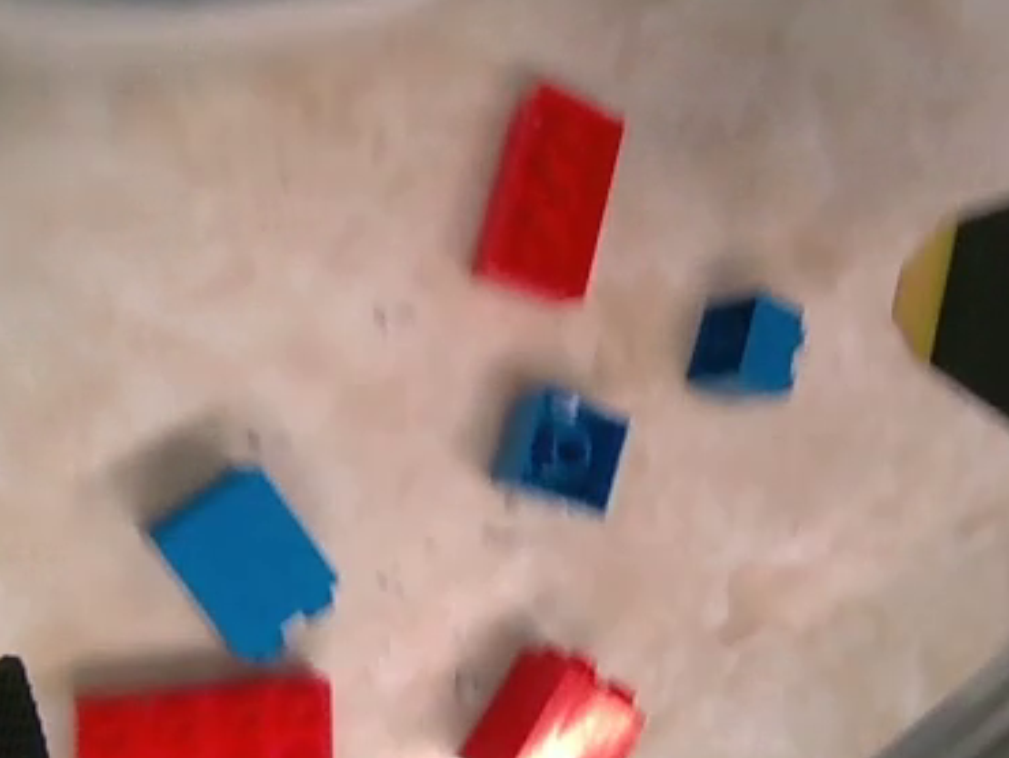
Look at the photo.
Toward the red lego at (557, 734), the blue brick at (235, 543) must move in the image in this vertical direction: down.
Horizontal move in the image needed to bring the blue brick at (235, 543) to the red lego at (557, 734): right.
